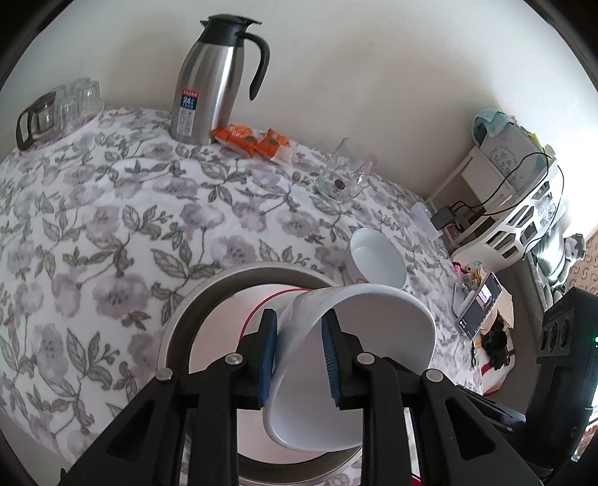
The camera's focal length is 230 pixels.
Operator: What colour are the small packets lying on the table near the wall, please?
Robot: Mostly orange
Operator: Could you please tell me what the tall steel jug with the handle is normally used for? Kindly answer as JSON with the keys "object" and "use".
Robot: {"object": "steel thermos jug", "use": "keeping drinks hot or cold and pouring them"}
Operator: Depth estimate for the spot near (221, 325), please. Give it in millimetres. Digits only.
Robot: 189
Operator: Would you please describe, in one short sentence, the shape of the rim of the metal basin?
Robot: The rim of the metal basin is round.
